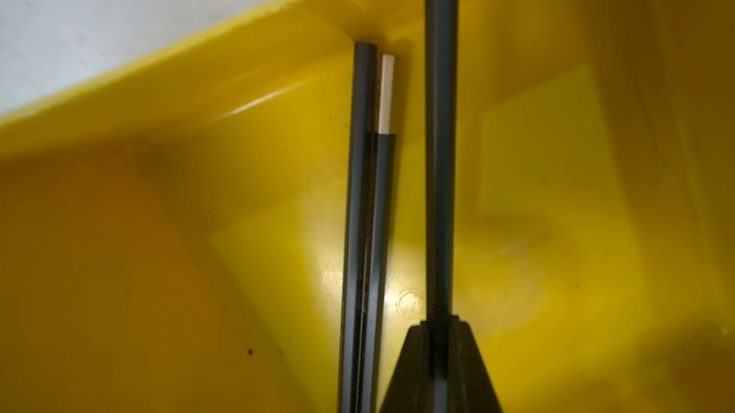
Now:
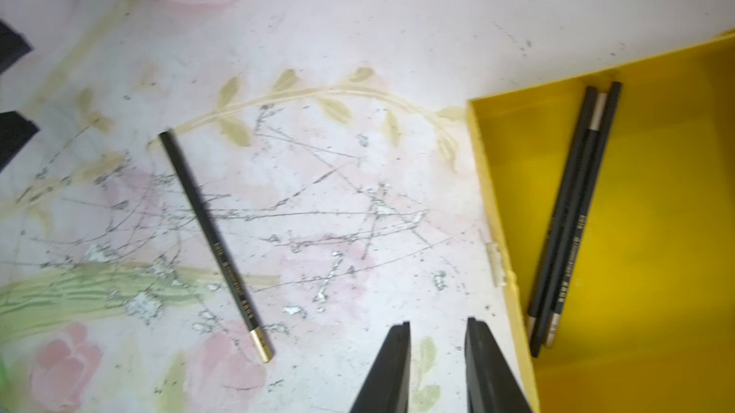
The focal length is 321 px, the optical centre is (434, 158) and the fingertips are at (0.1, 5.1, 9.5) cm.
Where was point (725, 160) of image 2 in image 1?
[615, 136]
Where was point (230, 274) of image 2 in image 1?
out of view
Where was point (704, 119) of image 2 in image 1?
[579, 71]
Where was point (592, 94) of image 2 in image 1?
[368, 58]
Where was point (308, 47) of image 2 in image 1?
out of view
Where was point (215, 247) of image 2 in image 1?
out of view
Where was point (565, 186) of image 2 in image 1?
[352, 244]
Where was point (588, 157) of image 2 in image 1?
[382, 188]
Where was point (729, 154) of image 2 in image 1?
[620, 125]
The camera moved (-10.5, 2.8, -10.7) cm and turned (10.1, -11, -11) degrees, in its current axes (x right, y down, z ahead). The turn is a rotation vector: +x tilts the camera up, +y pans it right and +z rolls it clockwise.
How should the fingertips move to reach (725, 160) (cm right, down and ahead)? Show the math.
Match in image 1: (615, 136)
Lens distortion: small
Without the rotation = (615, 136) rotated by (-10.1, 11, 11) degrees = (706, 241)
Shift in y = 241 - 160 = 81 px
Pixels from centre = 241 - 158 = 83 px
Depth = (focal length * move down - pixels from centre * move ahead) / shift = (321 * 2.8 - 83 * (-10.7)) / 81 = (898.8 - (-888.1)) / 81 = 1786.9 / 81 = 22.1 cm
Right of the camera = (x - centre x) * depth / focal length = (725 - 434) * 22.1 / 321 = 20.0 cm
Down from the camera = (y - centre y) * depth / focal length = (160 - 158) * 22.1 / 321 = 0.1 cm
Offset = (right, down, depth) - fingertips = (20.0, 0.1, 22.1) - (0.1, 5.1, 9.5) = (19.9, -5.0, 12.6) cm
Between the fingers? no
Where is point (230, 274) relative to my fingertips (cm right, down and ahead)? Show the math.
Match in image 1: out of view, so can't triangulate
Depth ≈ 23.6 cm
Right of the camera ≈ -15.0 cm
Down from the camera ≈ 8.0 cm
Offset = (right, down, depth) - fingertips = (-15.0, 8.0, 23.6) - (0.1, 5.1, 9.5) = (-15.1, 2.9, 14.1) cm
Between the fingers? no
